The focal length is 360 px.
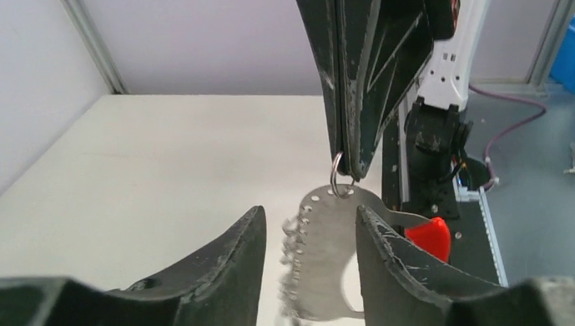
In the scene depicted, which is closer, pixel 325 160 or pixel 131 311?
pixel 131 311

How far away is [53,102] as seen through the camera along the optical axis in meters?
0.82

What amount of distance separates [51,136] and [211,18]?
434 mm

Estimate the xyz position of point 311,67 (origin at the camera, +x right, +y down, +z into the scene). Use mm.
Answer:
(59, -225, 850)

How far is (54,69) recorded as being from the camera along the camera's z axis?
2.695ft

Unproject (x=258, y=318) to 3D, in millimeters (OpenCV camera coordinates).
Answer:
(-37, 200, 462)

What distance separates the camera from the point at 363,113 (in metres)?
0.15

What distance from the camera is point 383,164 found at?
25.10 inches

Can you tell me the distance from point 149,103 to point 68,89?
17.5cm

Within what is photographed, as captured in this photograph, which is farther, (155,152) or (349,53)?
(155,152)

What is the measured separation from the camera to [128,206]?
0.64 meters

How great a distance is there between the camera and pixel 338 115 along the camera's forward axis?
0.15m

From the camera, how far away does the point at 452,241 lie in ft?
1.61

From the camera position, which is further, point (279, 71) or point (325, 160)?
point (279, 71)

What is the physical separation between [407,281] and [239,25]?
0.83 meters

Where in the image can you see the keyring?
(330, 257)

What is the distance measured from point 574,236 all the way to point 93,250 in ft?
2.35

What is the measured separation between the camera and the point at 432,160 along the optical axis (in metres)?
0.54
